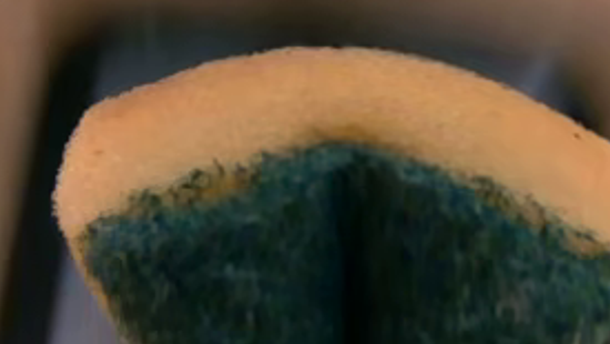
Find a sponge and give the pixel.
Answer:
[356,274]

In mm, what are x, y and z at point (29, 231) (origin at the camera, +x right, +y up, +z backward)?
(-98, -21, -261)

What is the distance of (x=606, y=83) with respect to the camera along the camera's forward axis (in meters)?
0.30

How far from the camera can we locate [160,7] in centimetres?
29.4

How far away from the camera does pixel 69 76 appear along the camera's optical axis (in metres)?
0.28

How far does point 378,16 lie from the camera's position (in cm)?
30.0

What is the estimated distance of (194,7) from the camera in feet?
0.97

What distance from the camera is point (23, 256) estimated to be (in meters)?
0.26

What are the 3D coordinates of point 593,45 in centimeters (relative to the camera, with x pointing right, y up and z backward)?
(12.5, 5.5, -30.5)

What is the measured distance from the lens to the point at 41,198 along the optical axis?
0.873 ft

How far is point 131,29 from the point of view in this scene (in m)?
0.29
